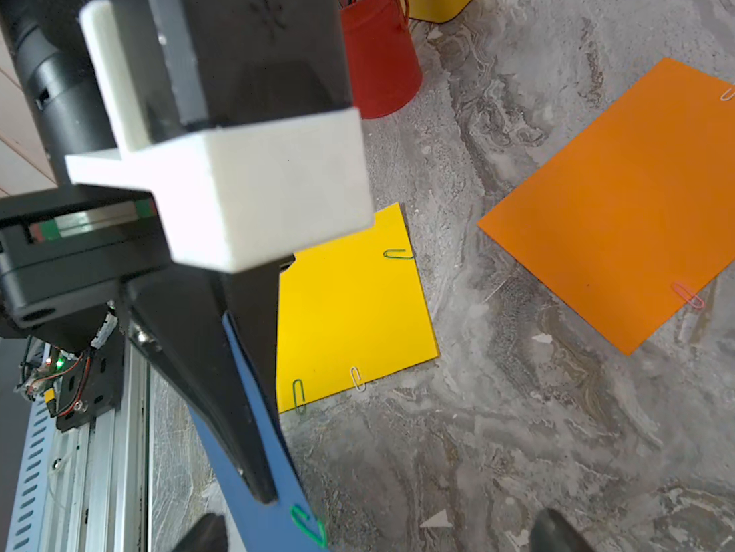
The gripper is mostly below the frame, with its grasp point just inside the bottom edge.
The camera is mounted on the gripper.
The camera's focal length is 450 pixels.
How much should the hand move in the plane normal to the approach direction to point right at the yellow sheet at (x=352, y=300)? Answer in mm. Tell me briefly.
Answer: Go 30 mm left and 100 mm down.
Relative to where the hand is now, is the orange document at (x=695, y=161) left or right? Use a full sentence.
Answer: With the gripper as reference, the orange document sits to the right.
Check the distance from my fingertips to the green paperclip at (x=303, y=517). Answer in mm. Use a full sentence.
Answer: The gap between the jaw tips and the green paperclip at (x=303, y=517) is about 59 mm.
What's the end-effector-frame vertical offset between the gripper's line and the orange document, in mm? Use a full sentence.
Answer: The up/down offset of the orange document from the tool axis, in the gripper's frame, is 14 mm up.
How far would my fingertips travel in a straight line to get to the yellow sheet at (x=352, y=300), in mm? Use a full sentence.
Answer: The gap between the jaw tips and the yellow sheet at (x=352, y=300) is about 300 mm.
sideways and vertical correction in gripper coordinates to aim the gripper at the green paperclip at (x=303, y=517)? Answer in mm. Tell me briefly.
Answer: Move 26 mm left and 40 mm down.
